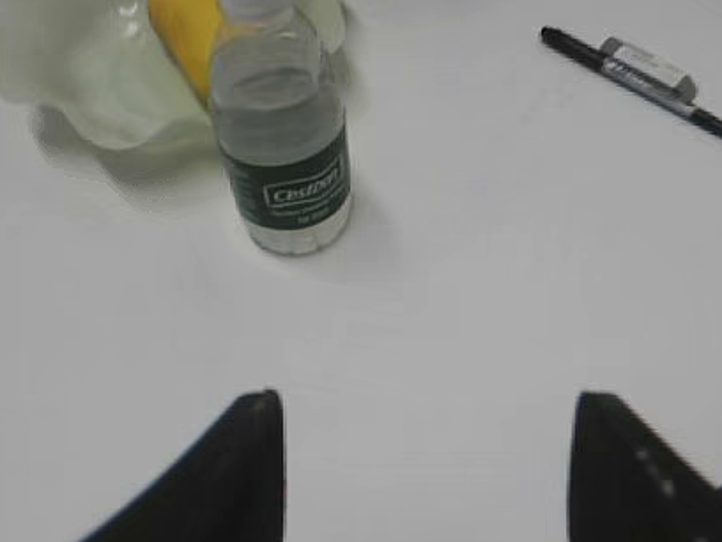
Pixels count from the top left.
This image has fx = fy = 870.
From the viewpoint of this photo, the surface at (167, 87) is 548 mm away.
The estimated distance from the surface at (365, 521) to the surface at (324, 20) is 292 mm.
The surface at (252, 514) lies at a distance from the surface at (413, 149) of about 421 mm.
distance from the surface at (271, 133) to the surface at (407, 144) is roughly 137 mm
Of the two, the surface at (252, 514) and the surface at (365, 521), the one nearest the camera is the surface at (252, 514).
